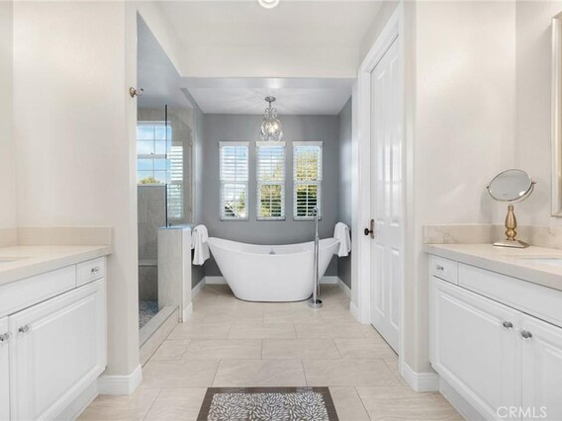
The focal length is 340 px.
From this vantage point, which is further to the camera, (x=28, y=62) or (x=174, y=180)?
(x=174, y=180)

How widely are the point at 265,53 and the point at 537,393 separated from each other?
10.4 feet

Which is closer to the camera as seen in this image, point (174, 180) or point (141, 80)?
point (141, 80)

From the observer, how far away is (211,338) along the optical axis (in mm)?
2966

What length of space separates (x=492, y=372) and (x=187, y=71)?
328 cm

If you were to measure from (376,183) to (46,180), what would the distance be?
255 cm

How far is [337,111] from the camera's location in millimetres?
5135

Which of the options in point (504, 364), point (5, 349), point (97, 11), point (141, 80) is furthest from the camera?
point (141, 80)

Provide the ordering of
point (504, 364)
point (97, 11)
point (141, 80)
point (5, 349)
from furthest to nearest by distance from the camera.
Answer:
point (141, 80) > point (97, 11) > point (504, 364) > point (5, 349)

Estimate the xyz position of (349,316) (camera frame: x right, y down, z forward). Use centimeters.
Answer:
(72, 111, 361)

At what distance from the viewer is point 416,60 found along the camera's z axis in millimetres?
2127

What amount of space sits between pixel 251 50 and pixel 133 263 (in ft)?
7.58

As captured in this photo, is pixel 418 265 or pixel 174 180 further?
pixel 174 180

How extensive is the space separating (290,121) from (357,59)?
200 cm

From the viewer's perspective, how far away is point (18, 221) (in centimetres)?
203

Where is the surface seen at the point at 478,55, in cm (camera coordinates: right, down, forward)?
(122, -96, 215)

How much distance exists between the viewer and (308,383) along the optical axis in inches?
86.7

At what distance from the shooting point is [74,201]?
2.03 meters

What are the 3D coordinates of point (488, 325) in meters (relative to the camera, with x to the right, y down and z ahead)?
(0.94, 0.52, 1.59)

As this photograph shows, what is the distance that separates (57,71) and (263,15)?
1655 mm

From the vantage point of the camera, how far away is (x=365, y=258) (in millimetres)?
3382

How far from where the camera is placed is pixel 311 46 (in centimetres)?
333

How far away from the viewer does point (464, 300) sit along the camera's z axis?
178 centimetres
